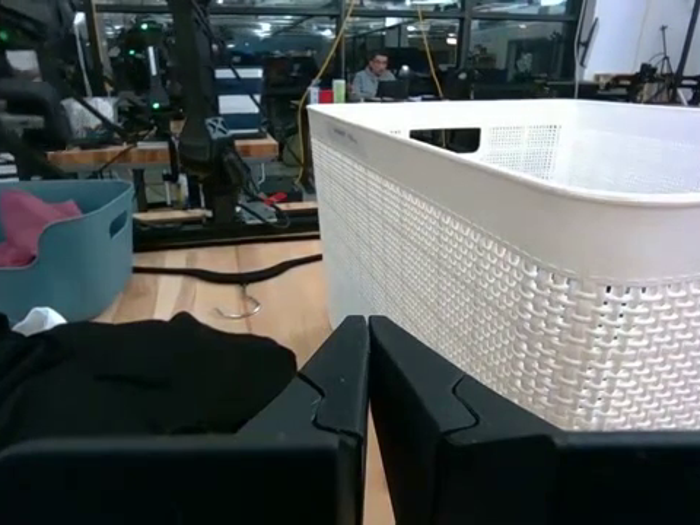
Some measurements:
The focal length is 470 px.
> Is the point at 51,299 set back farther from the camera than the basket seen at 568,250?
yes
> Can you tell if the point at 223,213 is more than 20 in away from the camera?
yes
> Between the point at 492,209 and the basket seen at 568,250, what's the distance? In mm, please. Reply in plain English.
The point at 492,209 and the basket seen at 568,250 sit about 33 mm from each other.
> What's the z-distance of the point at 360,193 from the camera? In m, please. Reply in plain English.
From the lens, the point at 360,193 is about 0.303 m away.
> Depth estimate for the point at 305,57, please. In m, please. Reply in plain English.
Looking through the camera, the point at 305,57 is about 3.932 m away.
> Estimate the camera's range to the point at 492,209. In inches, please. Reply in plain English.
Seen from the camera, the point at 492,209 lies at a depth of 6.7 in.
